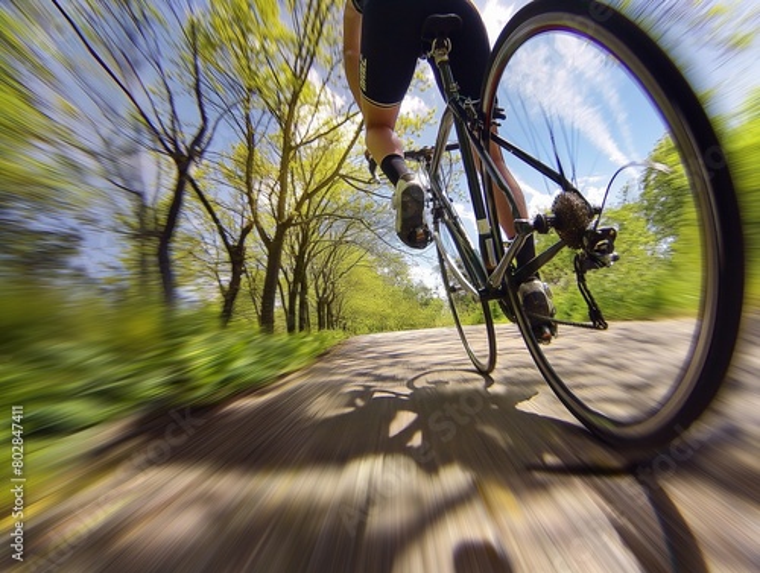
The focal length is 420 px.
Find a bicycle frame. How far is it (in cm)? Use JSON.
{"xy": [479, 198], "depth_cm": 114.9}
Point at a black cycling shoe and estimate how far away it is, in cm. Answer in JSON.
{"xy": [411, 213], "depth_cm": 124.7}
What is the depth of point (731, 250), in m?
0.614
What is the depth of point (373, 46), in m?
1.163
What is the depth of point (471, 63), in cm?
123.3
